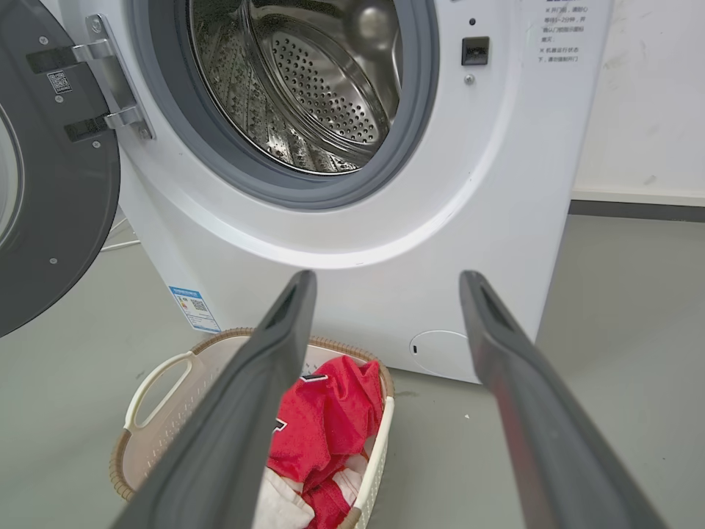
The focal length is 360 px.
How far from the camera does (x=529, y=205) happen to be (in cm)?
34.6

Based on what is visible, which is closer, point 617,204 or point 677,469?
point 677,469

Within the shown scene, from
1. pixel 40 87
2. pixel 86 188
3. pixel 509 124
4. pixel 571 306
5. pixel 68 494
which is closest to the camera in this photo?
pixel 509 124

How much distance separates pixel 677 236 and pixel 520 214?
0.744 metres

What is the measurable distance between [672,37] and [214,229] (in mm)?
921

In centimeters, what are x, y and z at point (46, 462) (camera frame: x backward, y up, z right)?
(-60.3, -31.9, -49.3)

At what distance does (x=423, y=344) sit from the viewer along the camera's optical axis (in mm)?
534

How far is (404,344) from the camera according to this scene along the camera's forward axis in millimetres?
551

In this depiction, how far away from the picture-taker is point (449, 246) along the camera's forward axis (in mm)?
409

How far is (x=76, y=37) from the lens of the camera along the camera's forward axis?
1.380ft

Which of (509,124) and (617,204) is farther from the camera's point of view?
(617,204)

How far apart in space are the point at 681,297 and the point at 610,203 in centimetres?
31.5

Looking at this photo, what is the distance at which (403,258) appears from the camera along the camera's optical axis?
1.456 feet

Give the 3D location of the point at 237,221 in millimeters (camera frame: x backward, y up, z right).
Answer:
(-531, 61, -163)

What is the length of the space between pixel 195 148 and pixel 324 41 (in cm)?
37.8

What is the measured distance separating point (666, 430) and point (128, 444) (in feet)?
2.326

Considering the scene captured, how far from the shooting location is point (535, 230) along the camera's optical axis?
360 mm

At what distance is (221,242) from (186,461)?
50.7 cm

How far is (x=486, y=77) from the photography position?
31.0 centimetres

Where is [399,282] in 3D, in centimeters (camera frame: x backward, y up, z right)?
(-47.1, -2.3, 6.0)

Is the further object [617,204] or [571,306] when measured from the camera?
[617,204]

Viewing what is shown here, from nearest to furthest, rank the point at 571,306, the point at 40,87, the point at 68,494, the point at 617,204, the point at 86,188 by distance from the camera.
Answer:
1. the point at 40,87
2. the point at 86,188
3. the point at 68,494
4. the point at 571,306
5. the point at 617,204

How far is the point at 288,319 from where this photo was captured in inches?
3.74
